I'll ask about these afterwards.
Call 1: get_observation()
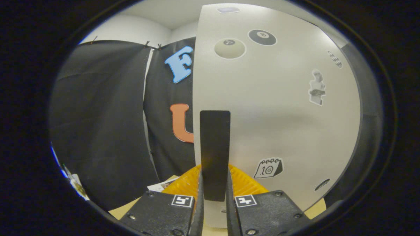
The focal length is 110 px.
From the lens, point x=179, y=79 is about 85.8 centimeters away.
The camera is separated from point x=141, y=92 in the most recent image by 84.2 centimeters.
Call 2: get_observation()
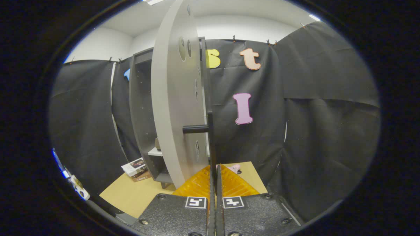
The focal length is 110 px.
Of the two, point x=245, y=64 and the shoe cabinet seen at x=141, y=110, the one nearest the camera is the shoe cabinet seen at x=141, y=110.
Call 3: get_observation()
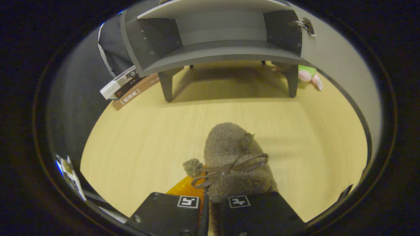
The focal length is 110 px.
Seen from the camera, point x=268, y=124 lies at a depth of 20.9 centimeters.
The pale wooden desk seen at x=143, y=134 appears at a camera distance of 24.6 centimeters.
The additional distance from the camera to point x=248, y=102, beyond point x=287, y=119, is 6.1 centimeters.
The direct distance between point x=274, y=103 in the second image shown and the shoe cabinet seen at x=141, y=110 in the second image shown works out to 108.1 centimeters.
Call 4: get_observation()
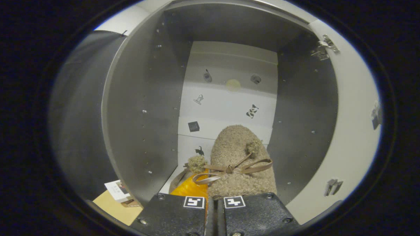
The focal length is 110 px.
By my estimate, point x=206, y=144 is 38.2 centimeters from the camera.
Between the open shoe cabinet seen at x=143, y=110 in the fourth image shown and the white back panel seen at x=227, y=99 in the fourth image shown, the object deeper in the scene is the white back panel.
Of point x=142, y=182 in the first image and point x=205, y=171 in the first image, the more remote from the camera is point x=142, y=182 in the first image.
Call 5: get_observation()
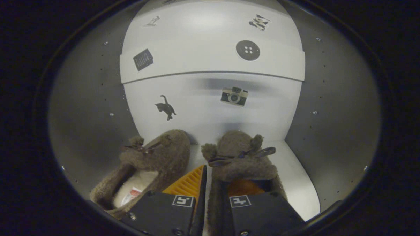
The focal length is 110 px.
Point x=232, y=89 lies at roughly 17.6 centimeters from the camera.
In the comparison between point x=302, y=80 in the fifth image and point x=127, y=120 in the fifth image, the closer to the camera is point x=302, y=80 in the fifth image.
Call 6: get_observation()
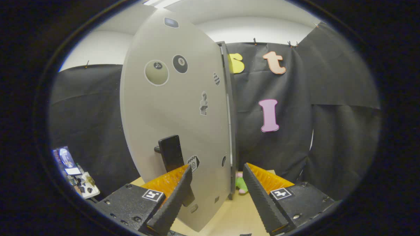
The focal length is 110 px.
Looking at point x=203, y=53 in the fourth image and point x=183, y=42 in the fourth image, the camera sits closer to point x=183, y=42 in the fourth image.
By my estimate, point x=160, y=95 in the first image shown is 87.7 centimeters from the camera.
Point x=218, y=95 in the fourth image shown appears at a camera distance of 36.0 centimeters.
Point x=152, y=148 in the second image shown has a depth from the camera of 60.2 centimeters.
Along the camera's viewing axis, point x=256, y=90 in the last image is 90.4 centimeters out.
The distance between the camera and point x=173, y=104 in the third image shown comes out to 31.4 centimeters.
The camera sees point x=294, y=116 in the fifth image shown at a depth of 20.0 centimeters.
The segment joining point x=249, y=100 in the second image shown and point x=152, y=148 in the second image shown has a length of 88.6 centimeters.
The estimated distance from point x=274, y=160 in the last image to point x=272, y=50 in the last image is 125.9 centimeters.
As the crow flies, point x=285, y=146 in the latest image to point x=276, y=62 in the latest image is 91.2 centimeters.
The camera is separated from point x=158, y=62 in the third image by 24.9 centimeters.
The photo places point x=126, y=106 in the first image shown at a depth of 72.9 centimeters.
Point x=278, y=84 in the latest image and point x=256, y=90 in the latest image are 22.8 centimeters apart.
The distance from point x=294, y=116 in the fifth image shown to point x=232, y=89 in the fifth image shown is 15.9 centimeters.
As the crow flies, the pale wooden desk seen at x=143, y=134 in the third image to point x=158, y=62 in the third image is 22.4 centimeters.
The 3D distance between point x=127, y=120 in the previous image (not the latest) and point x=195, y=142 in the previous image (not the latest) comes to 16.7 centimeters.
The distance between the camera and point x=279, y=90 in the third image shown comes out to 28.7 centimeters.
